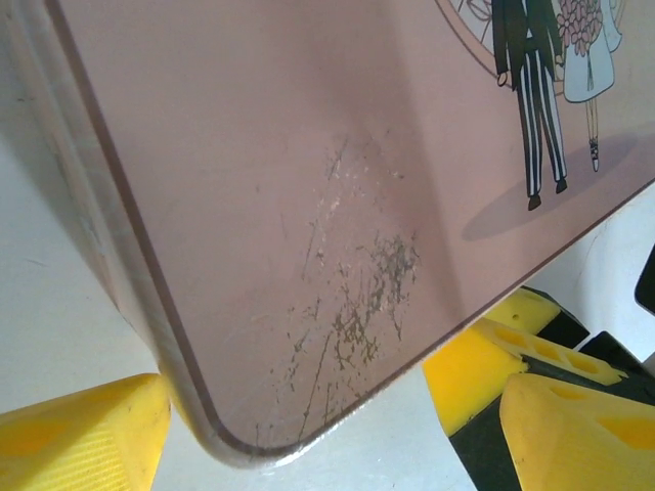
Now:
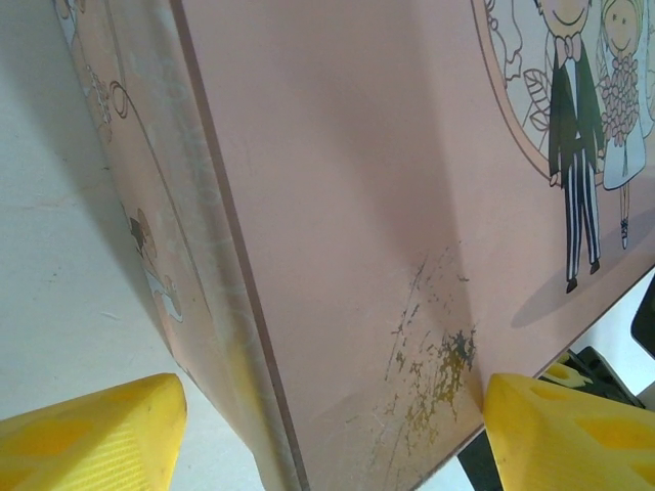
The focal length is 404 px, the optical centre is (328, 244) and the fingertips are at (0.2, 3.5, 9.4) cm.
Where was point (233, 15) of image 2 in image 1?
out of view
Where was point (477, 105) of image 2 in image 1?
out of view
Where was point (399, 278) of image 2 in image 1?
[313, 162]
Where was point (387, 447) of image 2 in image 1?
[311, 358]
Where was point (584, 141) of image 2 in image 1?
[538, 42]
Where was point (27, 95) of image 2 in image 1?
out of view
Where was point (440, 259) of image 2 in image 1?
[364, 147]
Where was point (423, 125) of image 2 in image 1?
out of view
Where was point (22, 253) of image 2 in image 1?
out of view
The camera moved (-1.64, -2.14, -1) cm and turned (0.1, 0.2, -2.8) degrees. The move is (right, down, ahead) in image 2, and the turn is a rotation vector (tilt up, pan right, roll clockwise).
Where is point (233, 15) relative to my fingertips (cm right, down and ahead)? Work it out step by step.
In image 1: out of view, so can't triangulate
Estimated depth: about 5.6 cm
Right of the camera = (x - centre x) * depth / focal length = (233 - 328) * 5.6 / 404 = -1.3 cm
Down from the camera = (y - centre y) * depth / focal length = (15 - 244) * 5.6 / 404 = -3.2 cm
Offset = (right, down, depth) - fingertips = (-1.3, -3.2, 5.6) - (0.2, 3.5, 9.4) = (-1.5, -6.7, -3.8) cm
Between the fingers? no
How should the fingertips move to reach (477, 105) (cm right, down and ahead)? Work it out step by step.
In image 1: out of view, so can't triangulate
Estimated depth: about 8.7 cm
Right of the camera = (x - centre x) * depth / focal length = (477 - 328) * 8.7 / 404 = 3.2 cm
Down from the camera = (y - centre y) * depth / focal length = (105 - 244) * 8.7 / 404 = -3.0 cm
Offset = (right, down, depth) - fingertips = (3.2, -3.0, 8.7) - (0.2, 3.5, 9.4) = (3.0, -6.5, -0.7) cm
Between the fingers? no
